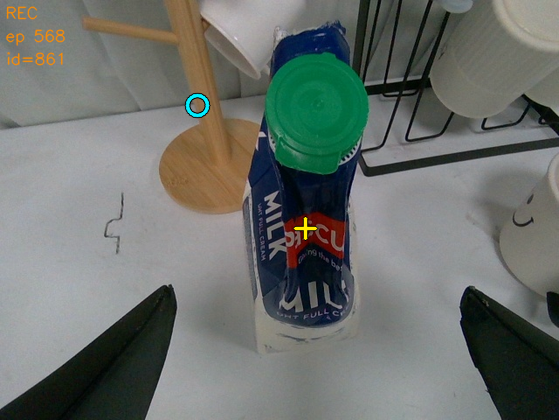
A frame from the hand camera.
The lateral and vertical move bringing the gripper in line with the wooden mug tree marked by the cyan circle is 8 centimeters to the left and 1 centimeter up.
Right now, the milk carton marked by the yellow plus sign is 2 centimeters from the gripper tips.
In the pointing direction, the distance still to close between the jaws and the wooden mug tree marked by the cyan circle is 21 centimeters.
